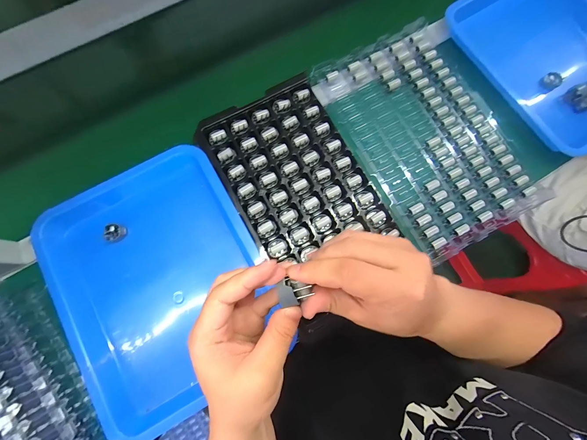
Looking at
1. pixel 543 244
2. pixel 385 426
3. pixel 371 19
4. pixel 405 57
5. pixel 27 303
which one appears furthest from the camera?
pixel 371 19

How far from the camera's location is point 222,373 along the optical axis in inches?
7.64

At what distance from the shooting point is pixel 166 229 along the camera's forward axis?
1.420ft

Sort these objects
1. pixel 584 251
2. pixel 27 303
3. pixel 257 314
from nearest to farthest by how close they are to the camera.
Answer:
1. pixel 257 314
2. pixel 27 303
3. pixel 584 251

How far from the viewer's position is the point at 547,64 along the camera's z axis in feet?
1.951

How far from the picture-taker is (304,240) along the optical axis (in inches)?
15.22

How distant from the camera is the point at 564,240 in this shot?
1.935 ft

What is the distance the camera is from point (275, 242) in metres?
0.389

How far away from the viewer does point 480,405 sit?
0.750ft

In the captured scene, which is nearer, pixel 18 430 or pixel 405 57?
pixel 18 430

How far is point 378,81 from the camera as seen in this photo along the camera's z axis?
1.446ft

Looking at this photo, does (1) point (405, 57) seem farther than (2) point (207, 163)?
Yes

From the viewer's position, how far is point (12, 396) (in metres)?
0.275

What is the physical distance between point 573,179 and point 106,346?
0.959 meters

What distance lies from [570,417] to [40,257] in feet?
1.887

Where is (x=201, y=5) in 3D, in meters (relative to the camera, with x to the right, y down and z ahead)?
(-0.393, -0.912, 1.111)

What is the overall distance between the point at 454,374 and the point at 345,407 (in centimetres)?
12.6

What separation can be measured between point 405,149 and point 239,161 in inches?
10.44

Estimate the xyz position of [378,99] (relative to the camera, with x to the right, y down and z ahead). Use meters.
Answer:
(0.141, -0.200, 0.433)

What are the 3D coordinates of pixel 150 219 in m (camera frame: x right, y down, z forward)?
(-0.231, -0.001, 0.423)

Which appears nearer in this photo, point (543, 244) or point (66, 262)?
point (66, 262)

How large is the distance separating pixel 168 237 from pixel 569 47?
0.859m

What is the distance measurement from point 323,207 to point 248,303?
0.650ft
